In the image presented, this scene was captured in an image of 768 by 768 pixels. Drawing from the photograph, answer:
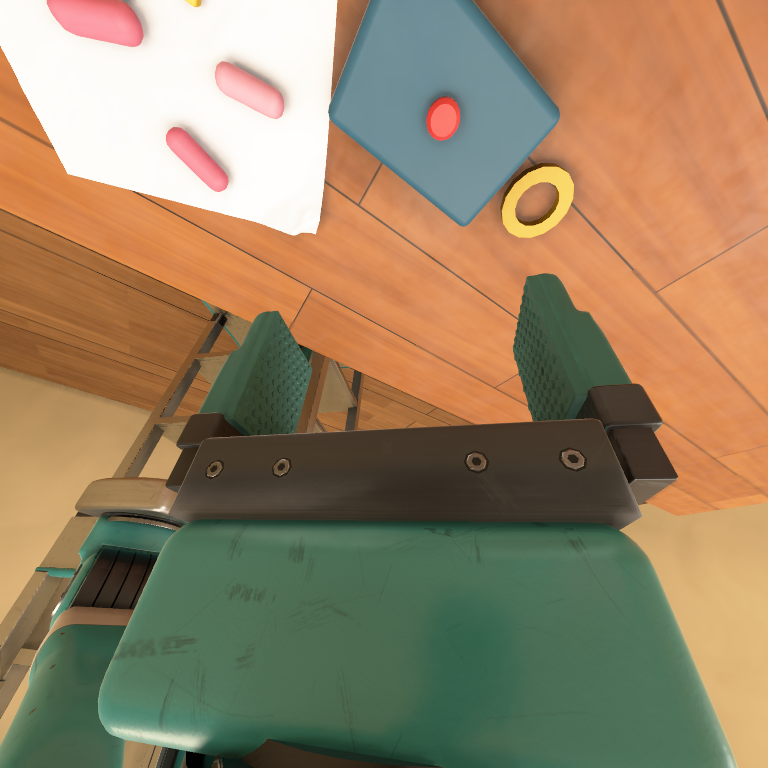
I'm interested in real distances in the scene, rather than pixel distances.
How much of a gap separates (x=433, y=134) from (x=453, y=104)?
0.073ft

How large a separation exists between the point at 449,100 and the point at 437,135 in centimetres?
2.2

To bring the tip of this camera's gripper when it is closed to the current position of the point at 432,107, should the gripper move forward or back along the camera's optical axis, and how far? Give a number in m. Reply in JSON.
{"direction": "forward", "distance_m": 0.102}

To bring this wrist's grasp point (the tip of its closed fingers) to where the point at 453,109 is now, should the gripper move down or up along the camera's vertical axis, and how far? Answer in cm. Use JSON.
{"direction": "up", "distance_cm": 18.7}

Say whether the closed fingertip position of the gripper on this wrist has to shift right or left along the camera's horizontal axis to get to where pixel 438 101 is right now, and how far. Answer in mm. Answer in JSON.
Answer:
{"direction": "right", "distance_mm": 34}

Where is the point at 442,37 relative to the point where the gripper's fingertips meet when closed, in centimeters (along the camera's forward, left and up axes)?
(7.9, -3.3, 21.6)

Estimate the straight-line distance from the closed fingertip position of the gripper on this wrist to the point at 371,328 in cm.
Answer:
34.7

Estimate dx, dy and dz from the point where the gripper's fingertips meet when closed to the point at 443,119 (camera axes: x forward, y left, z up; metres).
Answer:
(0.106, -0.040, 0.184)

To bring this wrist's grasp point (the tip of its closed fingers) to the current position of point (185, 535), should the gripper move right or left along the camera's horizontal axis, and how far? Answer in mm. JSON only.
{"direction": "left", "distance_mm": 49}

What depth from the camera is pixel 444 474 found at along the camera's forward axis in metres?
0.06

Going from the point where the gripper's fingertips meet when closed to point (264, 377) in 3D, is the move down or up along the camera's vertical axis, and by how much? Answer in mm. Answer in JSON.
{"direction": "down", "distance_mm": 20}

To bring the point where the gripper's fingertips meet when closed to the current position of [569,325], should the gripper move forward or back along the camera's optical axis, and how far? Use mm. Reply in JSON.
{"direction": "back", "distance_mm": 43}

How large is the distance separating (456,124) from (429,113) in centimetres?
2.3

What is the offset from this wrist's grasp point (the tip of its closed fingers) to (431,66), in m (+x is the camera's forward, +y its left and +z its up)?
(0.090, -0.028, 0.208)

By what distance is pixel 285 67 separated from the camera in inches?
9.79

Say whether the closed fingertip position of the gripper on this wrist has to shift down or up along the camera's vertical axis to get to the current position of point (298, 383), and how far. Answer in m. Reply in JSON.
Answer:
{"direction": "down", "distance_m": 0.023}

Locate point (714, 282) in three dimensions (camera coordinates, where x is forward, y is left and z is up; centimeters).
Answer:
(37.5, -41.1, 12.6)

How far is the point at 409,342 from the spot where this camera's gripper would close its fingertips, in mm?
363

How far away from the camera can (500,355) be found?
499 millimetres

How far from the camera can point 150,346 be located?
1.60 meters
